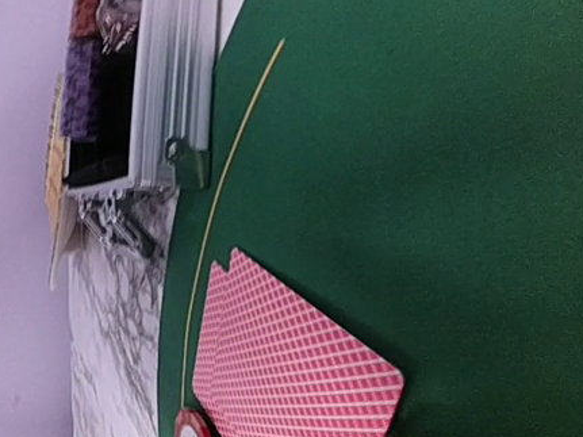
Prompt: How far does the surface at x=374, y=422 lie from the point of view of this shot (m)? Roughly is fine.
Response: Approximately 0.10 m.

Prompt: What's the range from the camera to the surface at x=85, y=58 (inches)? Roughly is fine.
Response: Approximately 12 in.

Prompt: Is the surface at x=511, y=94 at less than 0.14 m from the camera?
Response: Yep.

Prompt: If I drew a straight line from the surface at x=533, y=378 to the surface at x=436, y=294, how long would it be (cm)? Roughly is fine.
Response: Approximately 3 cm.

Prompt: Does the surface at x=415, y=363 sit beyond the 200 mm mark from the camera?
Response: Nope.

